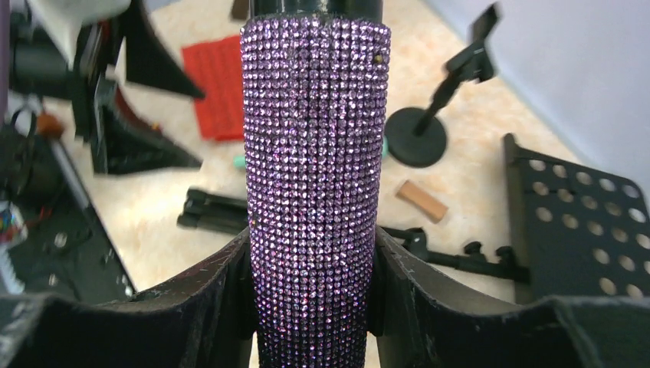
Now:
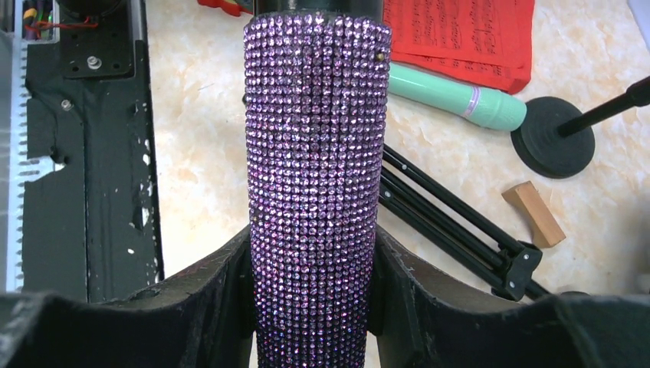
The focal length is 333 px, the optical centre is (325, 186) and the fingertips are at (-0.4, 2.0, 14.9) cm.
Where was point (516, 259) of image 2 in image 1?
[411, 244]
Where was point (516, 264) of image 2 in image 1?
[412, 247]
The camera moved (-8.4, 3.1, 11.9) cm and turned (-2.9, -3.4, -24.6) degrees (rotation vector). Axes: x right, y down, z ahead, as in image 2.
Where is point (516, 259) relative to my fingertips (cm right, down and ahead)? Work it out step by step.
Match in image 1: (411, 244)
Lens distortion: small
Without the rotation = (411, 244) rotated by (2.9, 3.4, 24.6) degrees = (402, 263)
Disparity in x = 402 − 516 = -114 px
Pixels from centre = 402 − 325 = 77 px
Depth = (focal length × move right − pixels from centre × move ahead) ÷ disparity = (333 × (-8.4) − 77 × 11.9) ÷ (-114) = (-2797.2 − 916.3) ÷ (-114) = -3713.5 ÷ (-114) = 32.6 cm
Right of the camera ≈ 18.9 cm
Down from the camera ≈ 7.2 cm
From the fingertips = (right, down, depth) − fingertips = (18.9, 7.2, 32.6) − (-0.4, 2.0, 14.9) = (19.3, 5.2, 17.7) cm
Is that point where the fingertips would close? no
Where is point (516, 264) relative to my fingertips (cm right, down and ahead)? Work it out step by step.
Match in image 1: (412, 247)
Lens distortion: small
Without the rotation = (412, 247) rotated by (2.9, 3.4, 24.6) degrees = (402, 266)
Disparity in x = 402 − 516 = -114 px
Pixels from centre = 402 − 325 = 77 px
Depth = (focal length × move right − pixels from centre × move ahead) ÷ disparity = (333 × (-8.4) − 77 × 11.9) ÷ (-114) = (-2797.2 − 916.3) ÷ (-114) = -3713.5 ÷ (-114) = 32.6 cm
Right of the camera ≈ 18.9 cm
Down from the camera ≈ 7.7 cm
From the fingertips = (right, down, depth) − fingertips = (18.9, 7.7, 32.6) − (-0.4, 2.0, 14.9) = (19.3, 5.7, 17.7) cm
Is that point where the fingertips would close? no
